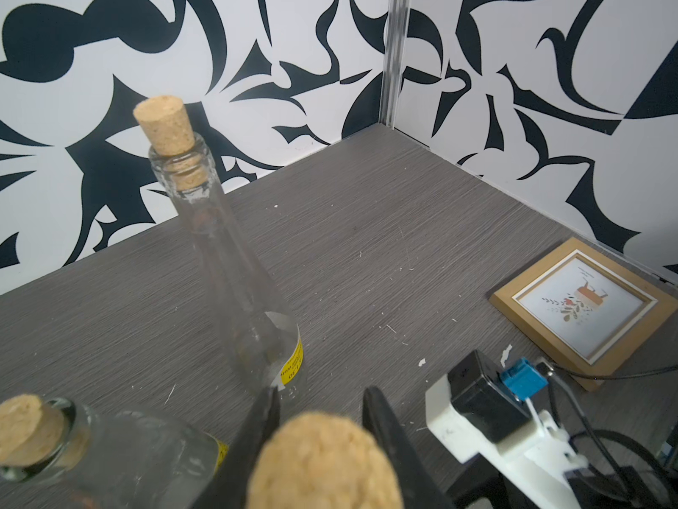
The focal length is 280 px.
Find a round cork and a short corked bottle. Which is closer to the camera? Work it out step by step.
Round cork: pixel (323, 465), depth ≈ 6.1 cm
Short corked bottle: pixel (131, 460), depth ≈ 15.5 cm
Depths: 6.1 < 15.5
Answer: round cork
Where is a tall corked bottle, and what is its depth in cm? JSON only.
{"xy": [258, 333], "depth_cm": 23.7}
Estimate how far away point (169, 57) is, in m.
0.473
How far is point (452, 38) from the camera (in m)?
0.597
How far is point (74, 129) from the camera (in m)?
0.453
